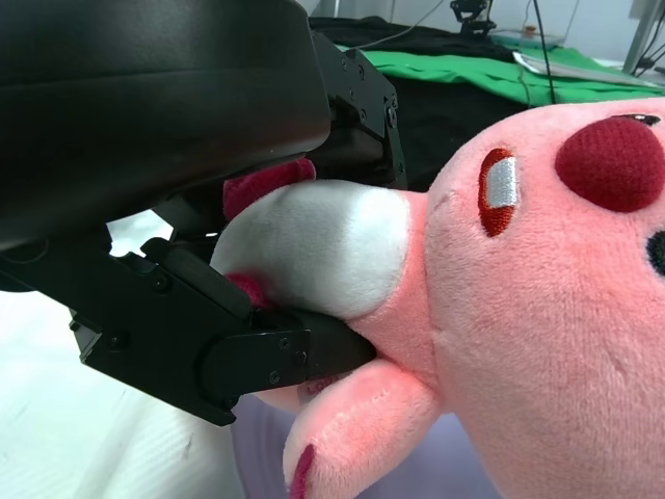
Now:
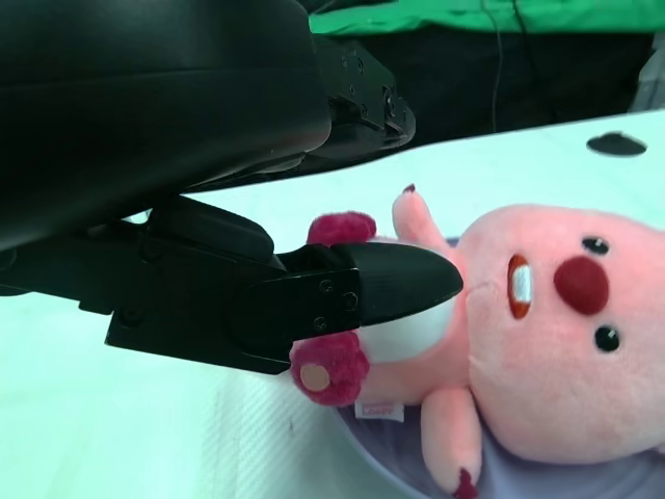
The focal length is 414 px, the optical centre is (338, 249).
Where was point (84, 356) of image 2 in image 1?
[2, 312]
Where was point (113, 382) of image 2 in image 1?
[20, 347]
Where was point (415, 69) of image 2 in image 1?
[441, 120]
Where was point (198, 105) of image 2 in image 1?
on the gripper
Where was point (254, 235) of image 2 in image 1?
on the gripper
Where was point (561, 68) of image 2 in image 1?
hidden
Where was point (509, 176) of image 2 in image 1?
hidden
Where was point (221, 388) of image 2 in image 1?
hidden
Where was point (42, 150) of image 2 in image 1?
on the gripper
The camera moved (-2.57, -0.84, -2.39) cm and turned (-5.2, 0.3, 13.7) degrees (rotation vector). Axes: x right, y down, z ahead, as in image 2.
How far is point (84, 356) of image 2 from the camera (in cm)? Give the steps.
In image 1: (2, 312)
Lens distortion: small
Without the rotation = (2, 312) rotated by (5.2, -0.3, -13.7) degrees = (24, 351)
Shift in x = 24 − 84 = -60 px
Pixels from centre = 24 − 338 = -314 px
Depth = (focal length × move right − pixels from centre × move ahead) ÷ shift = (414 × (-2.57) − (-314) × (-2.39)) ÷ (-60) = (-1063.98 − 750.46) ÷ (-60) = -1814.44 ÷ (-60) = 30.2 cm
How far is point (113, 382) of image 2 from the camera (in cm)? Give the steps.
In image 1: (20, 347)
Lens distortion: small
Without the rotation = (20, 347) rotated by (5.2, -0.3, -13.7) degrees = (52, 379)
Shift in x = 52 − 113 = -61 px
Pixels from centre = 52 − 338 = -286 px
Depth = (focal length × move right − pixels from centre × move ahead) ÷ shift = (414 × (-2.57) − (-286) × (-2.39)) ÷ (-61) = (-1063.98 − 683.54) ÷ (-61) = -1747.52 ÷ (-61) = 28.6 cm
